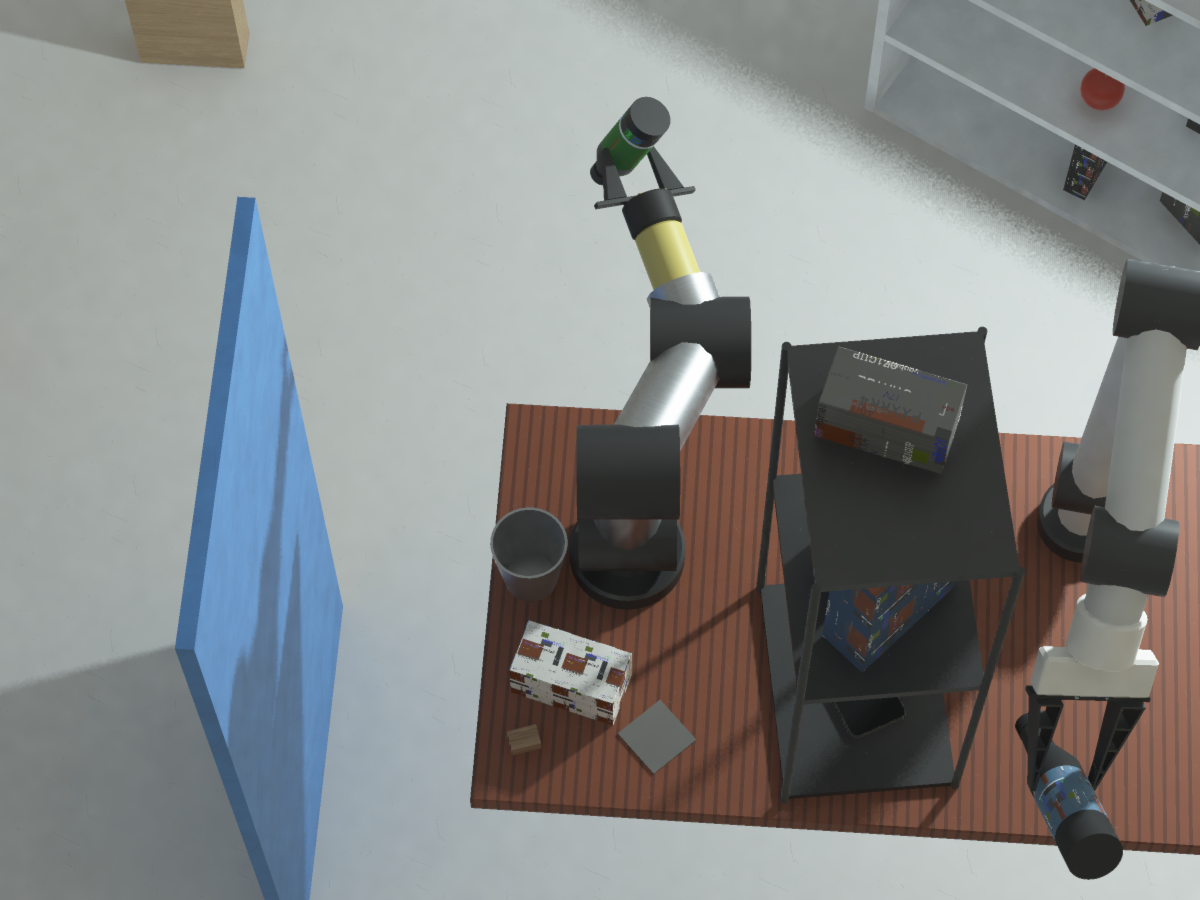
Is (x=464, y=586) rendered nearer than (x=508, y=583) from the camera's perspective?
No

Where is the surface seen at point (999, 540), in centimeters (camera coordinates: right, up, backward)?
(38.8, -8.8, -295.4)

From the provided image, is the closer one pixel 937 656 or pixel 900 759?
pixel 937 656

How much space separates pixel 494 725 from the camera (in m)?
3.54

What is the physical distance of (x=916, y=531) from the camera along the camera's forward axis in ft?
9.71

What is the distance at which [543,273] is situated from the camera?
4.62 m

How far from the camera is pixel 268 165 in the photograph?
470.4 cm

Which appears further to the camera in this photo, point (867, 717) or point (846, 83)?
point (846, 83)

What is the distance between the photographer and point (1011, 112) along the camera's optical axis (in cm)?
471.8

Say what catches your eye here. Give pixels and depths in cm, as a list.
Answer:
- box (889, 410): 292.9 cm
- block (524, 739): 351.8 cm

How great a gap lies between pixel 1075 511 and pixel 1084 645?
46.9cm

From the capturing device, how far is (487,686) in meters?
3.56

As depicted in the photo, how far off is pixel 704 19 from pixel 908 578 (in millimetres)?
2047

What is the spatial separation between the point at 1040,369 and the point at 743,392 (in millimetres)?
446

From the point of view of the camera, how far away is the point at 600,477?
10.910 feet

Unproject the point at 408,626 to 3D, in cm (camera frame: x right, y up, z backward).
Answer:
(-27.5, -25.4, -437.4)

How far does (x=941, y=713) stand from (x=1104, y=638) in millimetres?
488

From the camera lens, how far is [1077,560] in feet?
11.88
